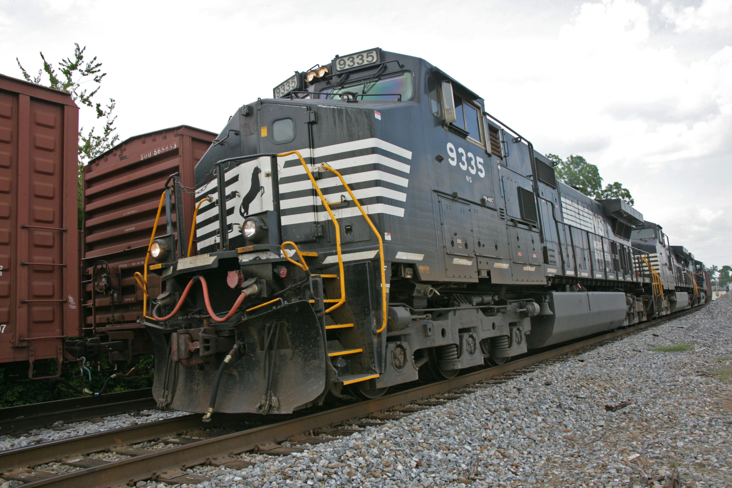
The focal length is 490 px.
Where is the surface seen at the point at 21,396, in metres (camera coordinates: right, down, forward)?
(-4.13, 1.84, 5.84)

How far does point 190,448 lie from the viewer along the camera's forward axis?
324 centimetres

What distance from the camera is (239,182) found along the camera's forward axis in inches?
176

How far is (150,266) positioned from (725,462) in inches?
179

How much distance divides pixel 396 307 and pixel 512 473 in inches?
73.1

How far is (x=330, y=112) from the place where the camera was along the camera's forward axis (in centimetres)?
463

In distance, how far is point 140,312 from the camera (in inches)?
243

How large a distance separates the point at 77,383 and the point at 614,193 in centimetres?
4762

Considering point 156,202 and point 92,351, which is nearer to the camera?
point 92,351

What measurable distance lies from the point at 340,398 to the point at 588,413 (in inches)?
91.4

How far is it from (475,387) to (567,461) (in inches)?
93.2

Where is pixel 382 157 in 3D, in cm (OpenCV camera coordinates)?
(15, -80, 450)

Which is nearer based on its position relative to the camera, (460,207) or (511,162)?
(460,207)

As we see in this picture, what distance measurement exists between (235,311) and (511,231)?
14.8 feet

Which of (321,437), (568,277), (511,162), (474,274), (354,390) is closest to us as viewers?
(321,437)

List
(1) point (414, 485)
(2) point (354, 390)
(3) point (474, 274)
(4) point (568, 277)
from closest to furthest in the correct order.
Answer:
(1) point (414, 485), (2) point (354, 390), (3) point (474, 274), (4) point (568, 277)

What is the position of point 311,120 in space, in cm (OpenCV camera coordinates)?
(-52, -118, 462)

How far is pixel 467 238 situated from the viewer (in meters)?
5.70

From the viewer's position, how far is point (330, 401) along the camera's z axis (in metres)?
4.94

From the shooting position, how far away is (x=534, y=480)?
293 centimetres

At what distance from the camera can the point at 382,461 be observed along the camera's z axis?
314 cm

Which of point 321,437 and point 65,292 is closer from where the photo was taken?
point 321,437

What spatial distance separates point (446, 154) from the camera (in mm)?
5559
